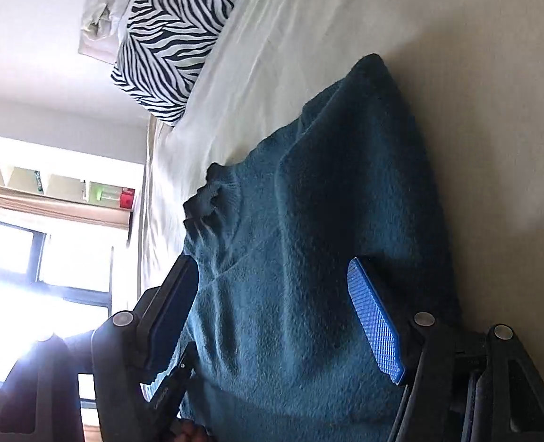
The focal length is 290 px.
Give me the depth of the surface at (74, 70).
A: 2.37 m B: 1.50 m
B
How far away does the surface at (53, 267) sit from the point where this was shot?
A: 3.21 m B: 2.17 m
B
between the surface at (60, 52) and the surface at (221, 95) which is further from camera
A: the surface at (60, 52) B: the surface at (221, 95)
A
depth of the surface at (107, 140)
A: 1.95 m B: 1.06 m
A
